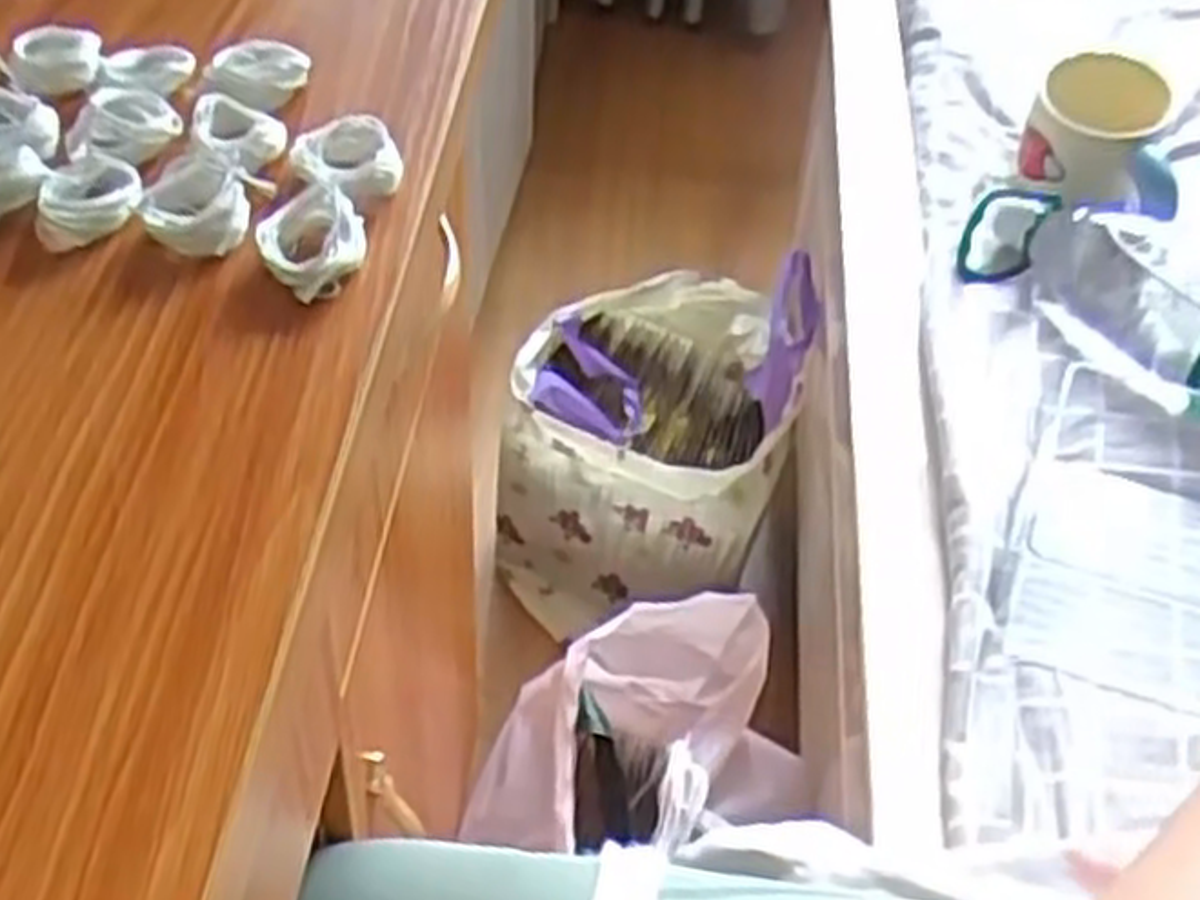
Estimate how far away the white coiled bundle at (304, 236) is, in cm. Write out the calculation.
Edge pixels: (266, 268), (352, 202)
Real size ≈ 2.8 cm
Size in the image = √((352 - 266)² + (268 - 202)²) = 108 px
Focal length ≈ 1410 px
Distance from the camera = focal length × real size / size in the image = 1410 × 2.8 / 108 = 36.6 cm
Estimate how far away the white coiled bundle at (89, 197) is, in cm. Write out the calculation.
Edge pixels: (36, 201), (141, 201)
Real size ≈ 2.9 cm
Size in the image = 141 - 36 = 105 px
Distance from the camera = focal length × real size / size in the image = 1410 × 2.9 / 105 = 38.9 cm
